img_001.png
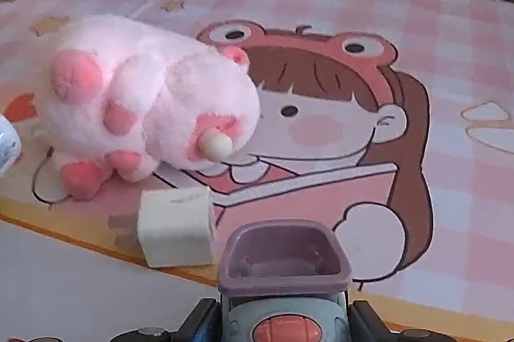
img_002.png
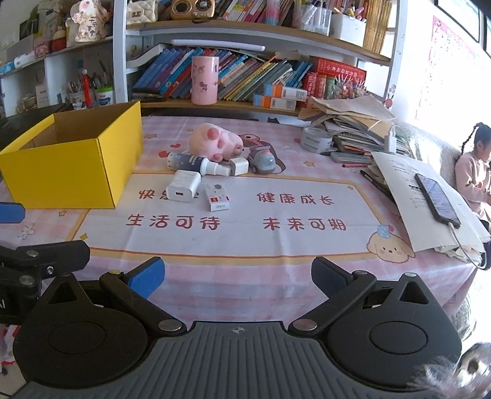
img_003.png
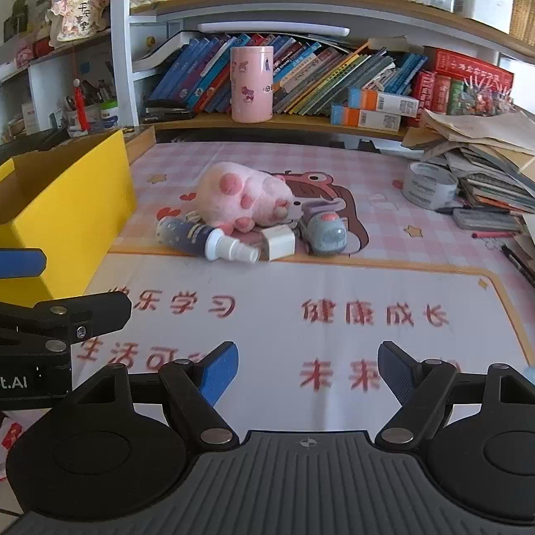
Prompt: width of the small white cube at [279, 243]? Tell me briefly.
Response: roughly 3.3 centimeters

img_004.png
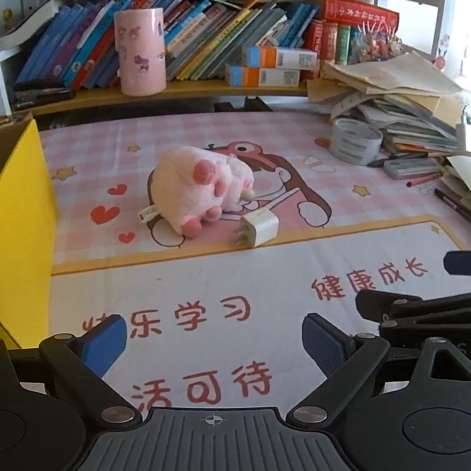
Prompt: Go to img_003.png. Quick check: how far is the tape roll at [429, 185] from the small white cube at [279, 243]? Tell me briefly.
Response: Around 23.9 centimeters.

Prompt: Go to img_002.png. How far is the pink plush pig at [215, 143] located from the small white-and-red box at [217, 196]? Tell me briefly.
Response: Roughly 12.2 centimeters in a straight line.

